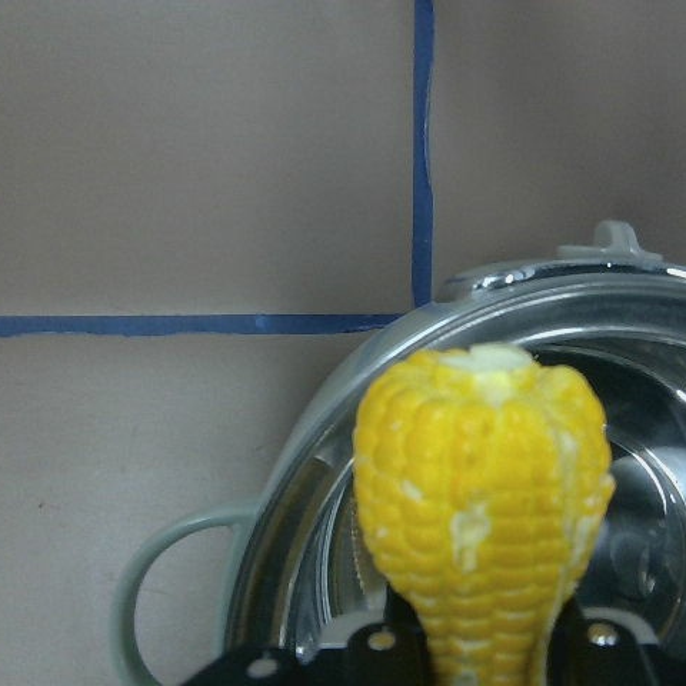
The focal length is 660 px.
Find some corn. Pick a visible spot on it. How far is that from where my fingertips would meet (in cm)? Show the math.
Where the fingertips would meet: pixel (470, 582), depth ~ 16.0 cm
Corn: pixel (483, 482), depth ~ 11.7 cm
Ahead = object depth - fingertip depth = 11.7 - 16.0 = -4.3 cm
Right of the fingertips ~ -0.1 cm
Down from the fingertips ~ -3.4 cm
Distance = sqrt(ahead**2 + right**2 + down**2) = sqrt((-4.3)**2 + (-0.1)**2 + (-3.4)**2) = 5.5 cm
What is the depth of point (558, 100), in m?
0.319
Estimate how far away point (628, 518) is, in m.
0.278
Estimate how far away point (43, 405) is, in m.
0.313
